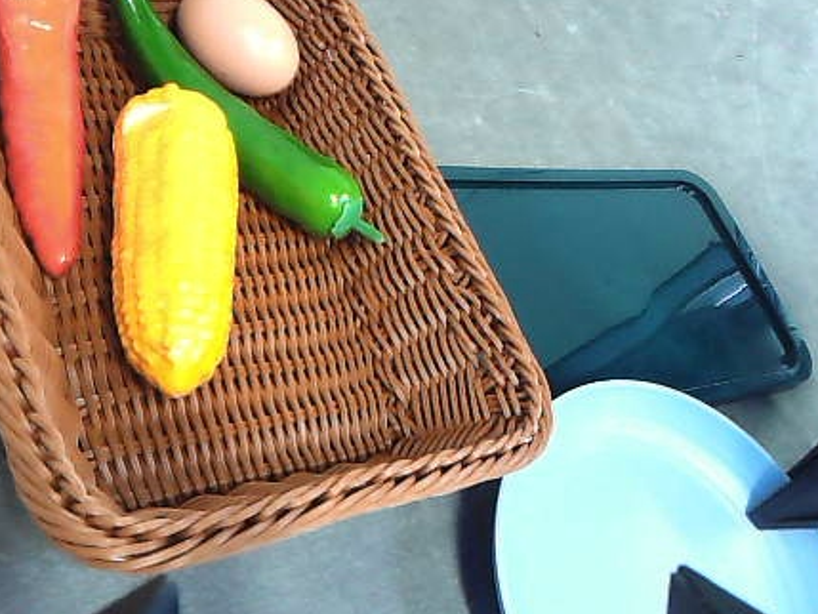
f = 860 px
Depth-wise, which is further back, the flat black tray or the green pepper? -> flat black tray
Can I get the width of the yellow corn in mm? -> 43
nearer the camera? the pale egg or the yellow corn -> yellow corn
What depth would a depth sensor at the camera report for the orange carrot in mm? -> 323
